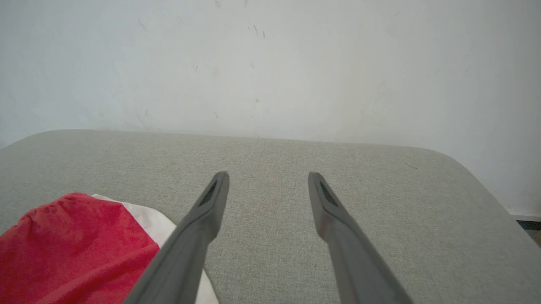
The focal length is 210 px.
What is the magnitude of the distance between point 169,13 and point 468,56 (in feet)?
2.169

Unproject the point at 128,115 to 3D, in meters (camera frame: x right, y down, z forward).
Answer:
(-0.453, -0.113, 0.669)

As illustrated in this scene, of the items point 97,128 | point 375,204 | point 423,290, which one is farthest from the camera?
point 97,128

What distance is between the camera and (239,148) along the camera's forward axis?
16.73 inches

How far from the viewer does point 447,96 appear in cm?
47.2

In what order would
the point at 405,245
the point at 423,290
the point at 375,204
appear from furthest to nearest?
the point at 375,204 → the point at 405,245 → the point at 423,290

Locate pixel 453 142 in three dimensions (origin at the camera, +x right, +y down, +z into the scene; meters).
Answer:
(0.479, -0.023, 0.530)

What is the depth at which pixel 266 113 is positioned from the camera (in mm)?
578

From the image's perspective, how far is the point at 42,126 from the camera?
773 mm

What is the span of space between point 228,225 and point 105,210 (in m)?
0.154

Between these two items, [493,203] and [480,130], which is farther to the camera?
[480,130]

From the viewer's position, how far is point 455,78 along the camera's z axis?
448 mm

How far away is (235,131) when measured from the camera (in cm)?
62.7

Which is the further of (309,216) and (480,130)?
(480,130)

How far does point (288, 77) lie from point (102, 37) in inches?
19.61

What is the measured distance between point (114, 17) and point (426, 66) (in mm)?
739

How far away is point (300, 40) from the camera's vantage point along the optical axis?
0.460 metres

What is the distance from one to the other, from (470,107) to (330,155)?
15.03 inches

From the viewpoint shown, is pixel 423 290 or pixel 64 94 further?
pixel 64 94

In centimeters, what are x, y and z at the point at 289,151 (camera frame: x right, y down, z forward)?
(4.1, 0.1, 41.4)

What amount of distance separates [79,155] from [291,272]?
463mm

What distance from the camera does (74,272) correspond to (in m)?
0.207

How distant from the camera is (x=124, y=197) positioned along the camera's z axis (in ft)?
0.982
